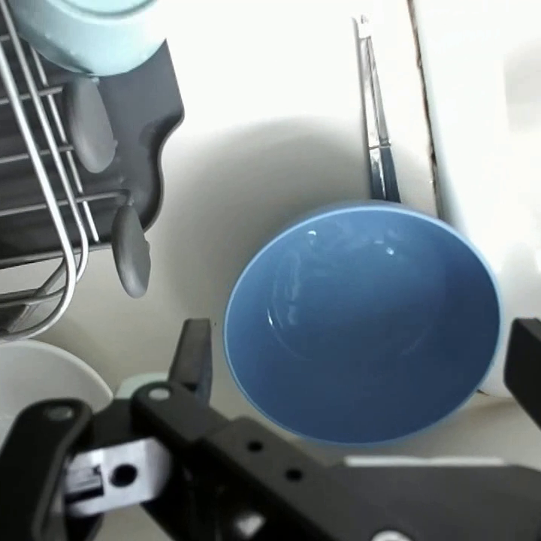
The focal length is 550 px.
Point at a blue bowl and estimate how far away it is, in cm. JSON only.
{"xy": [361, 327], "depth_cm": 39.6}
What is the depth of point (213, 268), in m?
0.39
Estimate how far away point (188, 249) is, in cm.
38.6
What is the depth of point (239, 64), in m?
0.34
